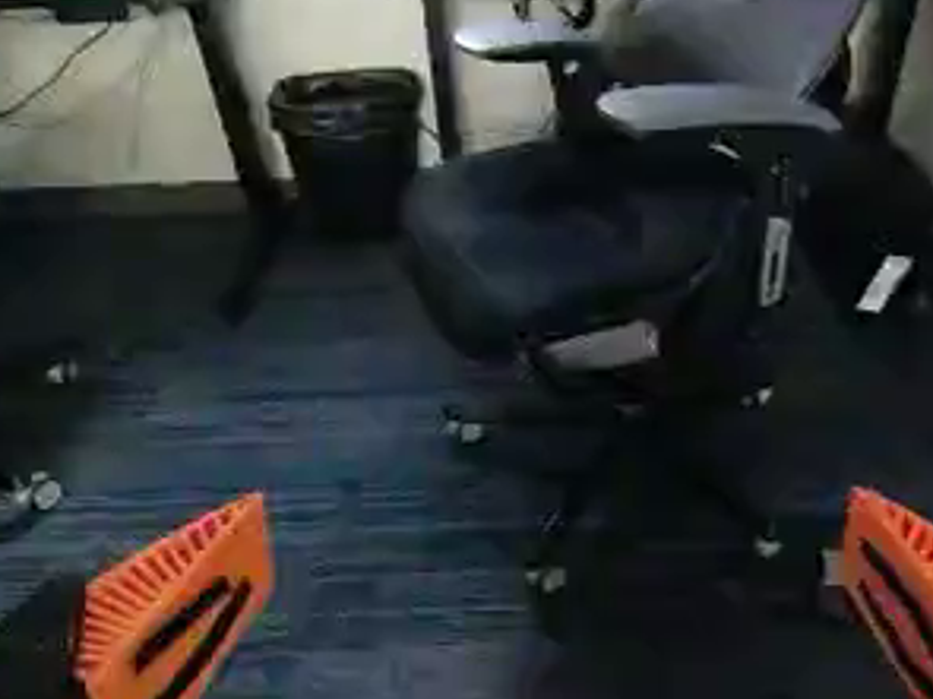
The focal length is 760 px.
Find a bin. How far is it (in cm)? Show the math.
Position in the image: (343, 121)
Endpoints: (346, 71), (346, 238)
Apparent size = 238 − 71 = 167 px
Physical size ≈ 43.3 cm
Distance = focal length × physical size / apparent size = 760 × 43.3 / 167 = 197.1 cm
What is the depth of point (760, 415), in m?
1.48
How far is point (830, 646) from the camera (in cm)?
108.9
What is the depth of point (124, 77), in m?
2.04
